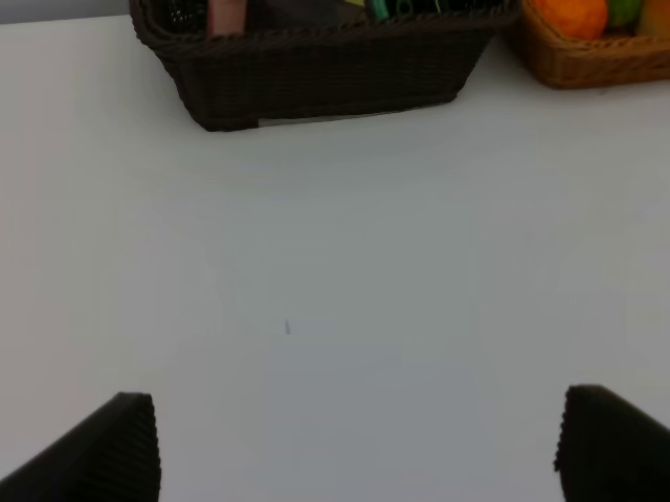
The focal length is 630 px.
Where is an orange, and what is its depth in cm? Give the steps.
Position in the image: (576, 18)
Opposite edges: (545, 19), (606, 19)
Span in the image = 606 - 545 = 61 px
Real span: about 5.9 cm
Depth = focal length * real span / span in the image = 630 * 5.9 / 61 = 60.9 cm
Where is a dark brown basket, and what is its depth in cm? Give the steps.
Position in the image: (401, 63)
Opposite edges: (163, 65), (473, 65)
Span in the image = 473 - 163 = 310 px
Real span: about 24.5 cm
Depth = focal length * real span / span in the image = 630 * 24.5 / 310 = 49.8 cm
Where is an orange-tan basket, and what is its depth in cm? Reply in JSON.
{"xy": [563, 63], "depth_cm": 56.9}
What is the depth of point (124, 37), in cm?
62.4
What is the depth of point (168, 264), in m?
0.450
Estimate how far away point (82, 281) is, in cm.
43.6
